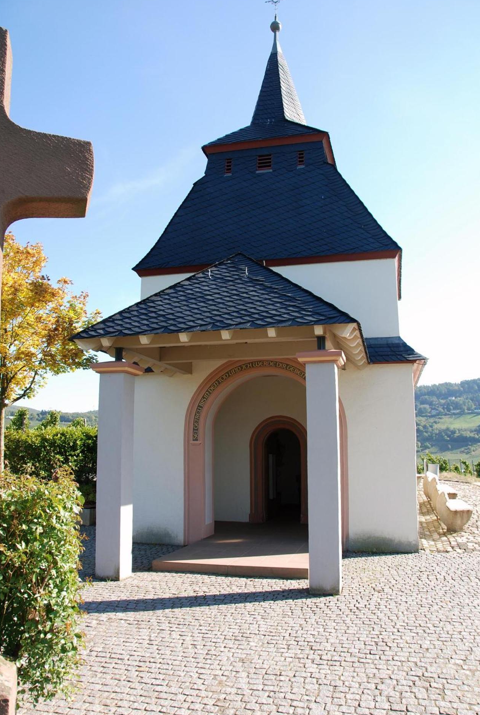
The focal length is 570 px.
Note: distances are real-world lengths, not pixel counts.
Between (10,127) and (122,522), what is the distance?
6325 millimetres

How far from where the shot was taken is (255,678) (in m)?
4.76

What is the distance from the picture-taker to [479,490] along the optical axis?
22.1 metres

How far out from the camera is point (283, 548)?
10.1m

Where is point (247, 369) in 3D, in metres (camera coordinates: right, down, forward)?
(0.15, 0.24, 11.19)

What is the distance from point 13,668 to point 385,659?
137 inches

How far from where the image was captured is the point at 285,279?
8.86 meters

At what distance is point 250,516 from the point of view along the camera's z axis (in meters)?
13.5

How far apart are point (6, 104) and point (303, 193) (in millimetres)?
10507

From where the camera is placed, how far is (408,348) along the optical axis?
1068cm

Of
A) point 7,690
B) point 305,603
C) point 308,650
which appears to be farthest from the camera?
point 305,603

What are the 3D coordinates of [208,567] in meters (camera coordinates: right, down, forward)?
(-0.48, 3.22, 8.80)

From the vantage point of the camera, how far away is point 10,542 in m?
3.88

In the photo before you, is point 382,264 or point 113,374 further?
point 382,264

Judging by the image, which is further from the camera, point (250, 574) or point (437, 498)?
point (437, 498)

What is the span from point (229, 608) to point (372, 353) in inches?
219

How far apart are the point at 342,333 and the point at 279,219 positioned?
5.72 meters

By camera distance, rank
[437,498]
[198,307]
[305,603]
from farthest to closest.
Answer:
1. [437,498]
2. [198,307]
3. [305,603]

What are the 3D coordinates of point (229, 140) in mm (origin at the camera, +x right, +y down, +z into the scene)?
(-244, -5293, 13992)

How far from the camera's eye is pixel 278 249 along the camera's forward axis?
39.8 ft

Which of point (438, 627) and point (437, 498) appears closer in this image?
point (438, 627)

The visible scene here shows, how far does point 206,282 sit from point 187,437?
11.2 feet

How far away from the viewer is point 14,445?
691 inches
